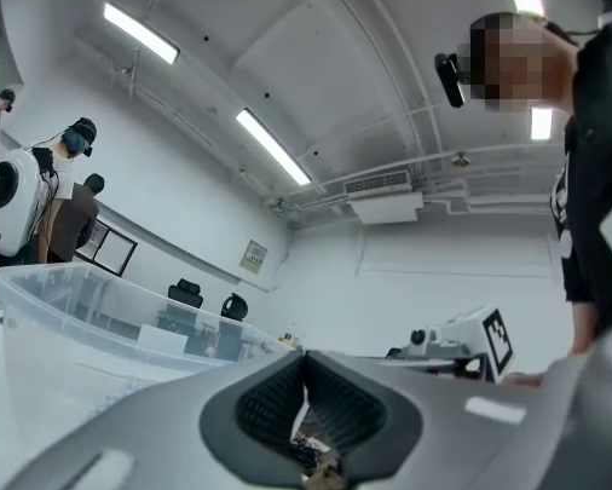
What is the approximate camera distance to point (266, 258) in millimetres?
3681

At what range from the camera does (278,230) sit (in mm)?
3936

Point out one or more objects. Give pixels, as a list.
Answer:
- basket (92,315)

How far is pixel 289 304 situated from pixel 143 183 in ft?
10.178

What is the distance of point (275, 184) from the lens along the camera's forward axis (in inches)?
129.38

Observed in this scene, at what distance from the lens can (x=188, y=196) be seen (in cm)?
257.6

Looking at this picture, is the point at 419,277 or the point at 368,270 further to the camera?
the point at 368,270

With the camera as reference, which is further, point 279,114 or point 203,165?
point 203,165

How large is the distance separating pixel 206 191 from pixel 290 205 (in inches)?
62.91

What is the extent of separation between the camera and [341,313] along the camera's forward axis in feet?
8.359

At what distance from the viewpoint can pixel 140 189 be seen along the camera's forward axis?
6.752 ft

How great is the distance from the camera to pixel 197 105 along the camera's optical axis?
2.143m

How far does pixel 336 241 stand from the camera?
3319mm

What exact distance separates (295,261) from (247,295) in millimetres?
1178

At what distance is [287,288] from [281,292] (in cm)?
15.5

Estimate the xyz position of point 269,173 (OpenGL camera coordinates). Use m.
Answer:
(-0.660, 1.304, -3.181)

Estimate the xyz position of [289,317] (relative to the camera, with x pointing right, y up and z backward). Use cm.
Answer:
(-28.1, -126.8, -301.8)

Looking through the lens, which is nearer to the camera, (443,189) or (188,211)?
(443,189)
